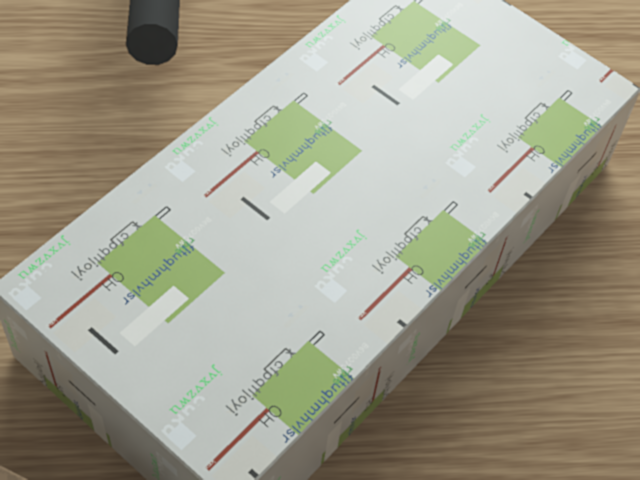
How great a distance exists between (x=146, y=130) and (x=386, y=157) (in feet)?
0.431

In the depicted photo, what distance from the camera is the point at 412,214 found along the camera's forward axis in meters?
0.464

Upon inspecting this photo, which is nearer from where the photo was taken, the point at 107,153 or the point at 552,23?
the point at 107,153

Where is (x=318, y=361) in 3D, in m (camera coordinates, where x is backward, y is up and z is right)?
(-0.426, -0.044, -0.001)

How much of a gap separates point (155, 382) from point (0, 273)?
12.2 cm

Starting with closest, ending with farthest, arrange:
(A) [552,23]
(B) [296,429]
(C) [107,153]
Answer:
(B) [296,429] < (C) [107,153] < (A) [552,23]

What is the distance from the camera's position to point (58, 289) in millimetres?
436

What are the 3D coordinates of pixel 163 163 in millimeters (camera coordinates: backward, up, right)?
(-470, 31, -63)

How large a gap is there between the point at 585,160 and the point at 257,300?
6.48 inches

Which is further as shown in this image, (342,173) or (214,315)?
(342,173)

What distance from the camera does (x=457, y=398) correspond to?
1.587 ft

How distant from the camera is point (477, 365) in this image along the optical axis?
1.616 feet

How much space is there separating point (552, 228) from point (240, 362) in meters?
0.180

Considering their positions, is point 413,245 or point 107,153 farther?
point 107,153

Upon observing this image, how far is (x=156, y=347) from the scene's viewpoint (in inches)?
16.75

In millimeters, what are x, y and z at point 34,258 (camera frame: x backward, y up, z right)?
(-443, -7, -108)

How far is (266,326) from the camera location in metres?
0.433

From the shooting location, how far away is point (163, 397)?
41.5cm

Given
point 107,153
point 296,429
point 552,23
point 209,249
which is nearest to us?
point 296,429

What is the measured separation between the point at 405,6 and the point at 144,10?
0.385 ft

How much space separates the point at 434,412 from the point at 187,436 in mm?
118

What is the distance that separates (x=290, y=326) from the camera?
43.3 centimetres

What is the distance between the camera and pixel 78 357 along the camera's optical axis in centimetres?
42.2
